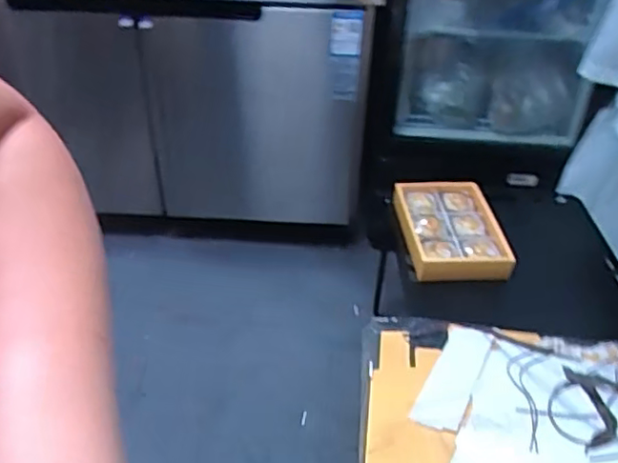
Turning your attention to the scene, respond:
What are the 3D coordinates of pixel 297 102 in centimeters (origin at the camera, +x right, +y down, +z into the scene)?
(-3.3, -35.3, 170.3)

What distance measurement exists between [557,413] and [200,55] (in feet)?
3.942

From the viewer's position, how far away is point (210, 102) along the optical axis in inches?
68.35

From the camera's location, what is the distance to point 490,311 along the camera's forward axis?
1706 mm

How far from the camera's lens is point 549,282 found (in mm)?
1614

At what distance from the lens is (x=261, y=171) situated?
187.5 centimetres

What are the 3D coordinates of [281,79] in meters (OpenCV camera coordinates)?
(-0.072, -0.402, 1.648)

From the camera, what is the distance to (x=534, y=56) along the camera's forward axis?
5.644 ft

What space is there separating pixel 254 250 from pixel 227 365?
0.488m

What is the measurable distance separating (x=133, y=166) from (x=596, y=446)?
57.83 inches

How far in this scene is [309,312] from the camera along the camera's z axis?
5.893ft

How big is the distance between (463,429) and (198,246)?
129.2 centimetres

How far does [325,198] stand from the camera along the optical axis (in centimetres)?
190.9

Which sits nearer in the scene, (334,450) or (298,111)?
(334,450)

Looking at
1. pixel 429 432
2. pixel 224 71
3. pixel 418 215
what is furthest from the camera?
pixel 224 71

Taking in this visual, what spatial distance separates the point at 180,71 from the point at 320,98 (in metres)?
0.382

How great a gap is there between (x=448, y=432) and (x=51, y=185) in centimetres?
75.8

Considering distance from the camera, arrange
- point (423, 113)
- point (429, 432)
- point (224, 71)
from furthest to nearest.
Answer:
point (423, 113), point (224, 71), point (429, 432)

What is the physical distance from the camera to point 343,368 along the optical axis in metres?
1.613

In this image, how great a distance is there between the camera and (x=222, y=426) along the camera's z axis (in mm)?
1502

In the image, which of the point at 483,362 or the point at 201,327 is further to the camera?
the point at 201,327

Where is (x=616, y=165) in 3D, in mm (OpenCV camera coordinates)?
(802, -173, 1627)
